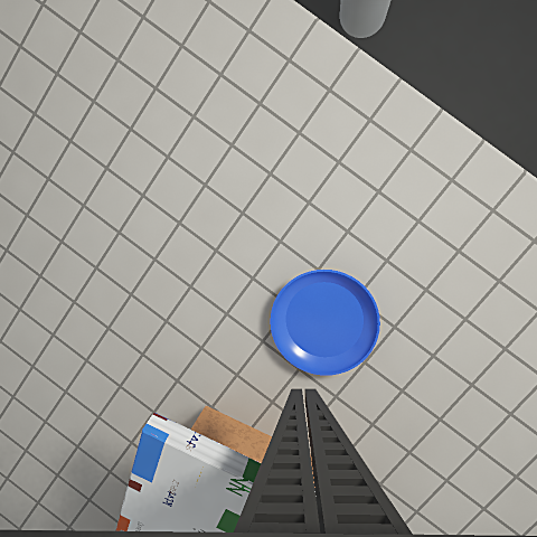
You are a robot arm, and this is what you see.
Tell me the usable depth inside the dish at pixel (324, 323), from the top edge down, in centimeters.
0.6 cm

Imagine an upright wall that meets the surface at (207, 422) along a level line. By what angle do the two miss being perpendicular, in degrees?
90 deg

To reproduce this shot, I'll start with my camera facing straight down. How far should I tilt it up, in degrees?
11 deg

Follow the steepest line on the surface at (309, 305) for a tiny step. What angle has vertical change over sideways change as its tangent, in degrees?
0 deg

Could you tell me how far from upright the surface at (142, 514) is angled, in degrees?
70 deg

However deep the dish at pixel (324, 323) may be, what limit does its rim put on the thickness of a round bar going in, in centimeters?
5.1 cm

